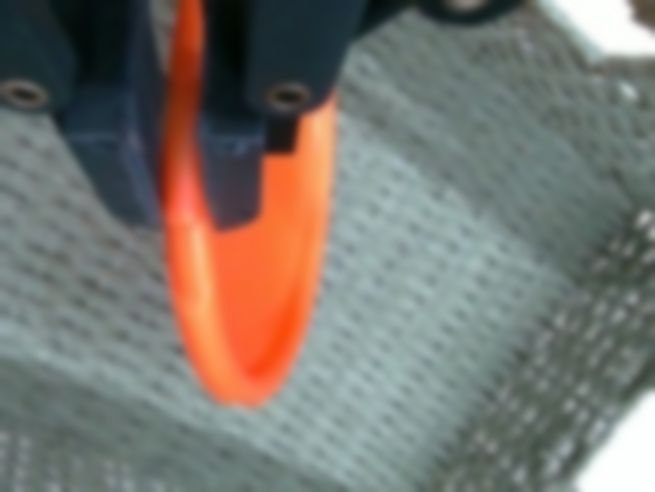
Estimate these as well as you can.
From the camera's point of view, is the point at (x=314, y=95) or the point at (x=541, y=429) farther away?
The point at (x=541, y=429).

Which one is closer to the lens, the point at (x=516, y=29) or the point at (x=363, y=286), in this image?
The point at (x=516, y=29).

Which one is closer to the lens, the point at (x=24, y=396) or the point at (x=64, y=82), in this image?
The point at (x=64, y=82).

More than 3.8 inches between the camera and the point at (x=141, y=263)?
Yes.

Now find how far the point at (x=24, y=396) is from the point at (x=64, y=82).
About 8.4 inches.

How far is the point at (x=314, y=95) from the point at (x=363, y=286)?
About 8.7 inches.

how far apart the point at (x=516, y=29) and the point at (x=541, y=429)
About 8.2 inches.

